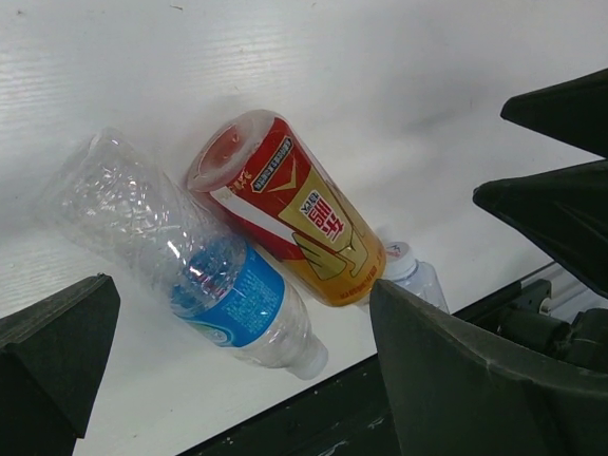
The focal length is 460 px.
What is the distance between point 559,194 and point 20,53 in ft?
0.933

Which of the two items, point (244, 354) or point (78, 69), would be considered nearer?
point (78, 69)

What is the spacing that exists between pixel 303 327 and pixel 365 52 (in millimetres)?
227

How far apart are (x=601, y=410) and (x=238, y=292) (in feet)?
0.730

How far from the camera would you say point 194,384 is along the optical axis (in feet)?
1.065

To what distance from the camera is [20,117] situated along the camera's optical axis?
0.771 feet

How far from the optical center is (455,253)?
1.614ft

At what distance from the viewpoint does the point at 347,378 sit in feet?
1.382

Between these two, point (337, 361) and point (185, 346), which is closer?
point (185, 346)

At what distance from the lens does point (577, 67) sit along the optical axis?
584 mm

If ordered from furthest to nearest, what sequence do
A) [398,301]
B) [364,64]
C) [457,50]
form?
[457,50] → [364,64] → [398,301]

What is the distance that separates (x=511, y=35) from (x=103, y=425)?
519mm

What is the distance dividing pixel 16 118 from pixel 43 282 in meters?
0.094

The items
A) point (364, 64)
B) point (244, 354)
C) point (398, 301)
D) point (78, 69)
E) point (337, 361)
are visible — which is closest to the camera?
point (398, 301)

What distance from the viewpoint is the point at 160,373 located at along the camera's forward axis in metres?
0.307

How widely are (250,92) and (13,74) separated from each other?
149 millimetres

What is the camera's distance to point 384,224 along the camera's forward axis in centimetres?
42.0

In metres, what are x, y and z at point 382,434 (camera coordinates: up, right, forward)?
(-0.204, 0.076, 0.457)

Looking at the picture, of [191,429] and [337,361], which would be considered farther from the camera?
[337,361]

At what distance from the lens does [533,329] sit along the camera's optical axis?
0.516 meters

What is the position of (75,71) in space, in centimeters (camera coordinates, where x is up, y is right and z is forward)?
(8.9, -13.0, 24.9)

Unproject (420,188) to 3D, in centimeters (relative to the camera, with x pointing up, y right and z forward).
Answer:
(3.7, 10.7, 44.3)

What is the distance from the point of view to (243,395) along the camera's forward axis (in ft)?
1.153
